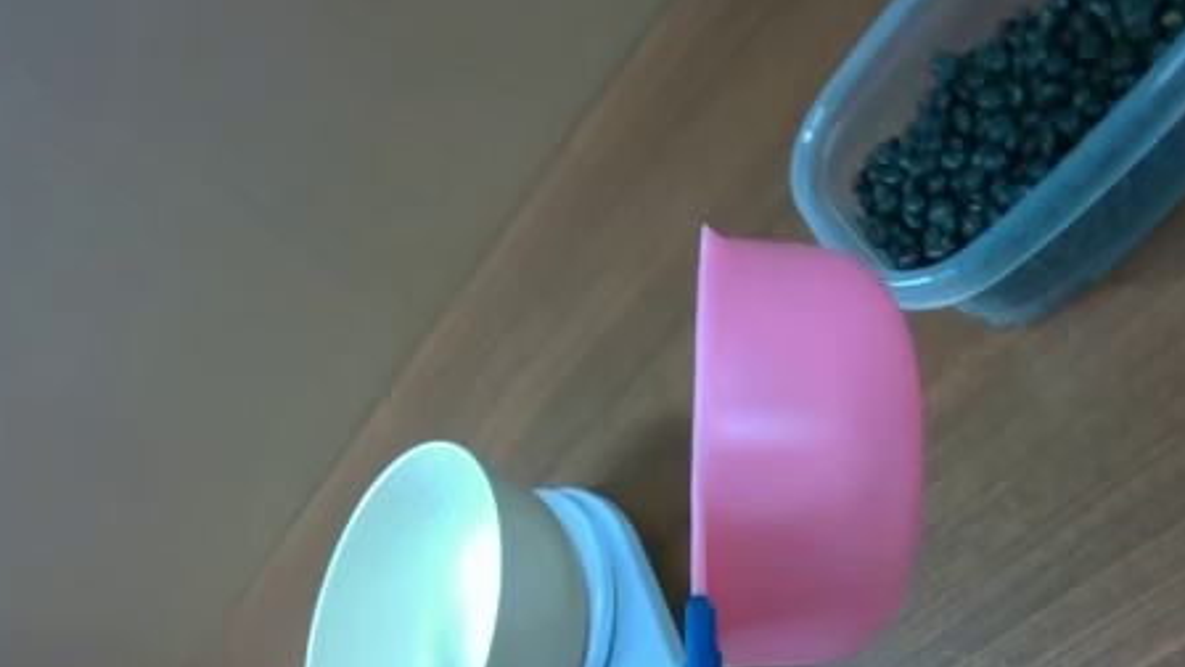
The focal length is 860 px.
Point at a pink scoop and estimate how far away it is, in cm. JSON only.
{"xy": [810, 406], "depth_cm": 12.2}
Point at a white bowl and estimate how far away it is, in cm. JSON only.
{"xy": [450, 618], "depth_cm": 45.1}
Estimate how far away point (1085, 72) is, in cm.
27.5
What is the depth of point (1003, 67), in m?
0.30
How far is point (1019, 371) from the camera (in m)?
0.32
